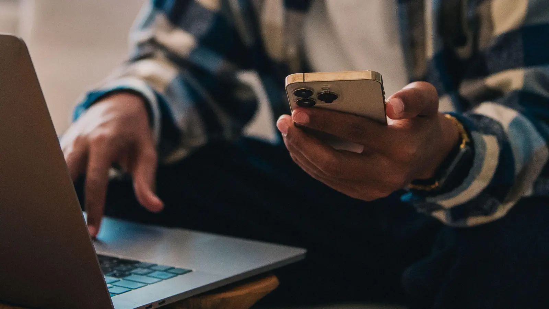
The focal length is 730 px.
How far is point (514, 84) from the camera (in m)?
0.778
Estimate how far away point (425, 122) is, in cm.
61.7
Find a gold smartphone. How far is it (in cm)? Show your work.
Location: (339, 96)
Endpoints: (285, 86), (384, 105)
Apparent size = sqrt((384 - 285)^2 + (105 - 86)^2) = 101 px
True size: about 7.5 cm
Distance from the camera = focal length * true size / apparent size = 730 * 7.5 / 101 = 54.2 cm
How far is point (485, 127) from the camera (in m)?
0.726
